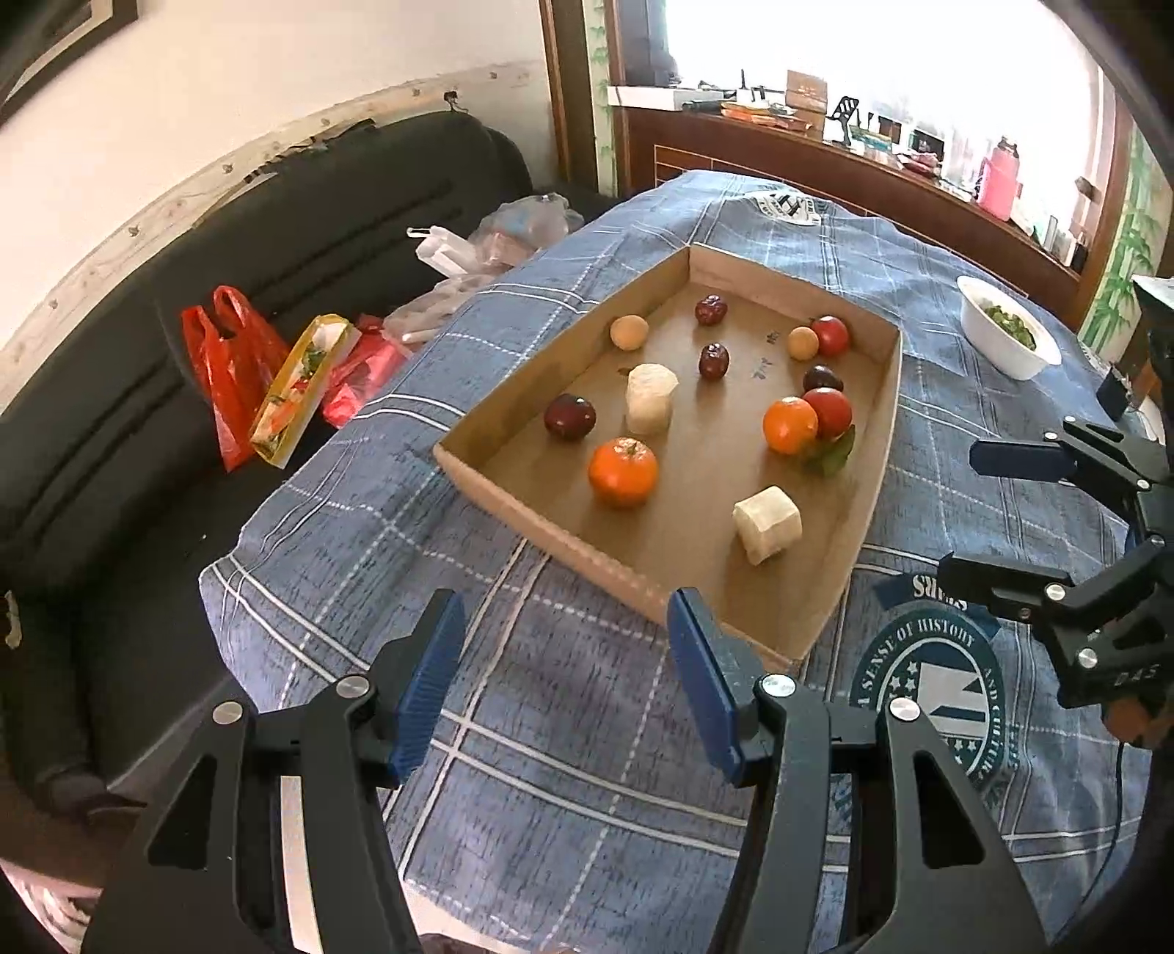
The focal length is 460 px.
Query: How wide does the dark cherry at <569, 419> measure? Round it.
Result: approx. 3 centimeters
Query: Find the real distance, not the image one, between the dark cherry at <569, 419> and the cardboard tray at <715, 459>. Round it.
Result: approx. 9 centimeters
